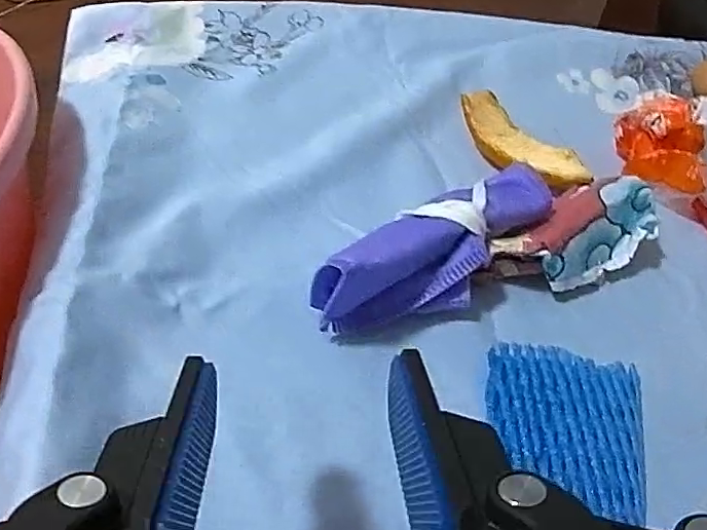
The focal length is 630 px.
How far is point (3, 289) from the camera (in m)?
0.21
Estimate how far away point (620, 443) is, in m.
0.17
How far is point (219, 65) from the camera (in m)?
0.32
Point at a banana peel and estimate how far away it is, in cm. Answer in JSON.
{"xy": [501, 142], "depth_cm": 27.8}
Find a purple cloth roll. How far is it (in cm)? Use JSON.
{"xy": [415, 262], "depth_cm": 19.6}
